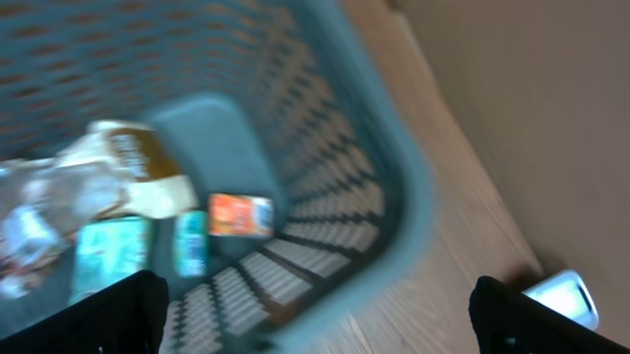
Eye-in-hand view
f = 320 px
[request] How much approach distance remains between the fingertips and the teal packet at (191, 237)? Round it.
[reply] Approx. 23 cm
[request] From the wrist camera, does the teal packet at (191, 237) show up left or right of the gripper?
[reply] Left
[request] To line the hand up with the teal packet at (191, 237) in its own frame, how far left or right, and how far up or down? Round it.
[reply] 14 cm left and 15 cm down
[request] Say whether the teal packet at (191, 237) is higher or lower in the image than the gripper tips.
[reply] Higher
